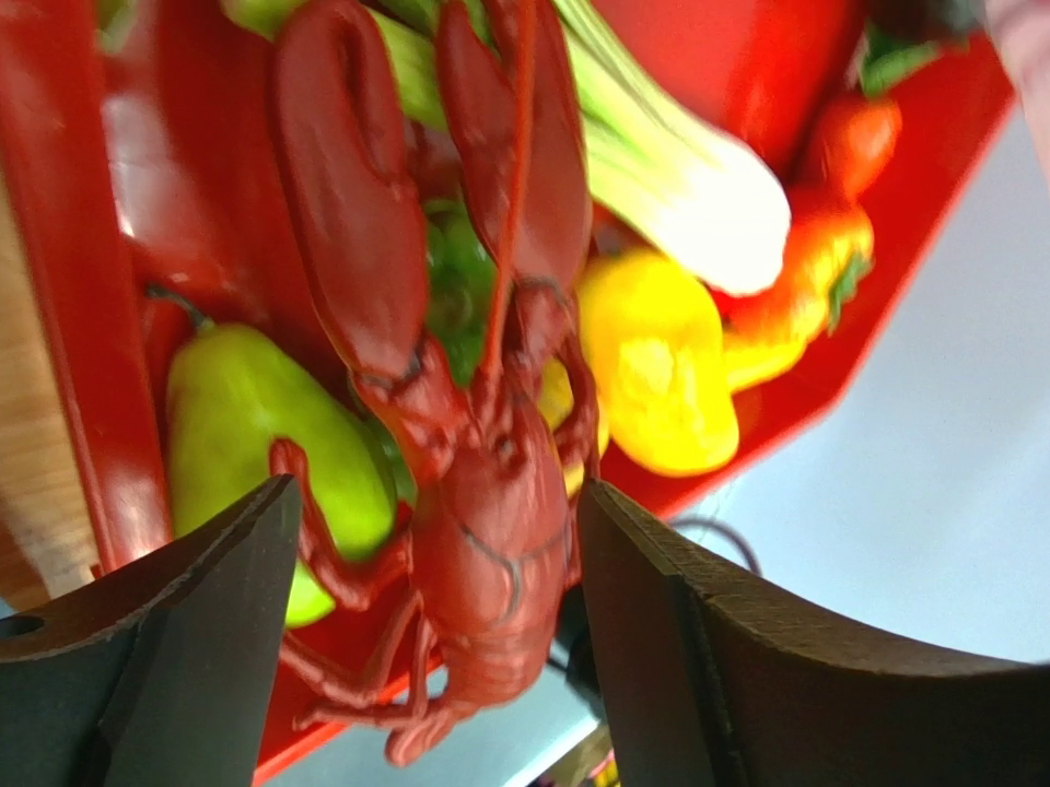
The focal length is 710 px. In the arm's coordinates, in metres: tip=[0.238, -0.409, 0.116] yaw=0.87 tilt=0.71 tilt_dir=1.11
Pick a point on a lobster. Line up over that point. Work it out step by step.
Lobster: at (480, 493)
Where the gripper would land: (221, 287)
Offset right in the picture ≈ 0.030 m
Offset up in the picture ≈ -0.039 m
Picture right, in the arm's axes = (cos(yaw), sin(yaw)) = (cos(0.87), sin(0.87)) = (0.645, 0.764)
Picture up, in the arm's axes = (-sin(yaw), cos(yaw)) = (-0.764, 0.645)
Move = offset right × picture right + offset up × picture up = 0.030 × (0.645, 0.764) + (-0.039) × (-0.764, 0.645) = (0.049, -0.002) m
Goal = tip + move = (0.238, -0.409) + (0.049, -0.002) = (0.287, -0.411) m
Length of the move = √(0.049² + (-0.002)²) = 0.049 m
Lined up before the move (within 0.02 m)? 0.049 ≥ 0.02, so no
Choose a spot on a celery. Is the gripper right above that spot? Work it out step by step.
Celery: at (669, 164)
Where the gripper would land: (221, 287)
Offset right in the picture ≈ 0.157 m
Offset up in the picture ≈ 0.009 m
Picture right, in the arm's axes = (cos(yaw), sin(yaw)) = (cos(0.87), sin(0.87)) = (0.645, 0.764)
Picture up, in the arm's axes = (-sin(yaw), cos(yaw)) = (-0.764, 0.645)
Move = offset right × picture right + offset up × picture up = 0.157 × (0.645, 0.764) + 0.009 × (-0.764, 0.645) = (0.094, 0.126) m
Goal = tip + move = (0.238, -0.409) + (0.094, 0.126) = (0.332, -0.283) m
Length of the move = √(0.094² + 0.126²) = 0.157 m
Lined up (within 0.02 m)? 0.157 ≥ 0.02, so no
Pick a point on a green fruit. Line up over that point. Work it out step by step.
Green fruit: at (257, 426)
Where the gripper would land: (221, 287)
Offset right in the picture ≈ -0.013 m (as if seen from straight overhead; perspective puts the point's pixel right of the landing spot)
Offset up in the picture ≈ -0.020 m
Picture right, in the arm's axes = (cos(yaw), sin(yaw)) = (cos(0.87), sin(0.87)) = (0.645, 0.764)
Picture up, in the arm's axes = (-sin(yaw), cos(yaw)) = (-0.764, 0.645)
Move = offset right × picture right + offset up × picture up = -0.013 × (0.645, 0.764) + (-0.020) × (-0.764, 0.645) = (0.007, -0.023) m
Goal = tip + move = (0.238, -0.409) + (0.007, -0.023) = (0.245, -0.432) m
Length of the move = √(0.007² + (-0.023)²) = 0.024 m
Lined up before the move (within 0.02 m)? 0.024 ≥ 0.02, so no
